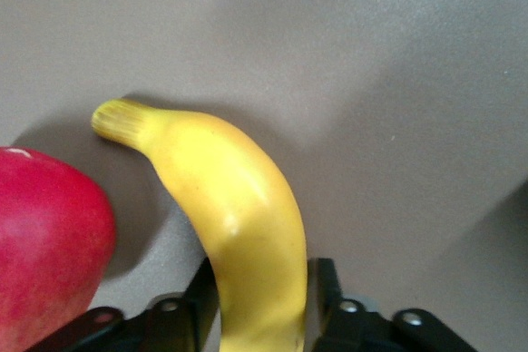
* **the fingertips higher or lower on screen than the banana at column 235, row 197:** lower
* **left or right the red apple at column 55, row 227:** left
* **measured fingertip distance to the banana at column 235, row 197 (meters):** 0.064
